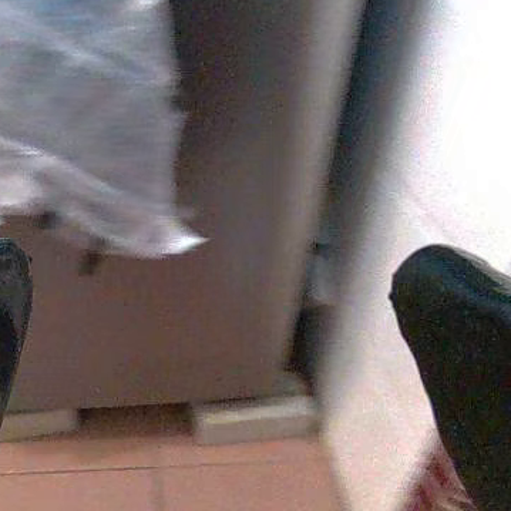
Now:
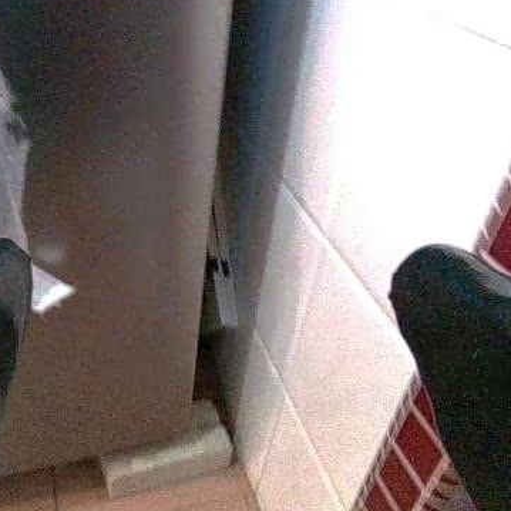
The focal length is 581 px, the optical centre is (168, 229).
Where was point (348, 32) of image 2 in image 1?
[458, 41]
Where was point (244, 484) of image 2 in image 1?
[319, 451]
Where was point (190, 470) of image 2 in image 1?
[271, 431]
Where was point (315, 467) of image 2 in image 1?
[391, 424]
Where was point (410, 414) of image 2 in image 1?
hidden
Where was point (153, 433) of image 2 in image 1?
[242, 391]
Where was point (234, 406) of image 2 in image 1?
[317, 380]
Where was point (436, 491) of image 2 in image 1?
hidden
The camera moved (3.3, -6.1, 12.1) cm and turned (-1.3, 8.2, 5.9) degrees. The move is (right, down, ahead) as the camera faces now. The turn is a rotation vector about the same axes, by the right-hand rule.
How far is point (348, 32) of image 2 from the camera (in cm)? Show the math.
Match in image 1: (458, 41)
Lens distortion: small
With the camera's turn undone = (458, 41) rotated by (1.3, -8.2, -5.9) degrees = (342, 14)
Shift in y = 14 - 32 = -18 px
Pixels from centre = 14 - 229 = -215 px
Depth = (focal length * move down - pixels from centre * move ahead) / shift = (581 * (-6.1) - (-215) * 12.1) / (-18) = (-3544.1 - (-2601.5)) / (-18) = -942.6 / (-18) = 52.4 cm
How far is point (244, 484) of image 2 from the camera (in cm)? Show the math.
Match in image 1: (319, 451)
Lens distortion: small
With the camera's turn undone = (319, 451) rotated by (1.3, -8.2, -5.9) degrees = (252, 418)
Shift in y = 418 - 484 = -66 px
Pixels from centre = 418 - 229 = 189 px
Depth = (focal length * move down - pixels from centre * move ahead) / shift = (581 * (-6.1) - 189 * 12.1) / (-66) = (-3544.1 - 2286.9) / (-66) = -5831 / (-66) = 88.3 cm
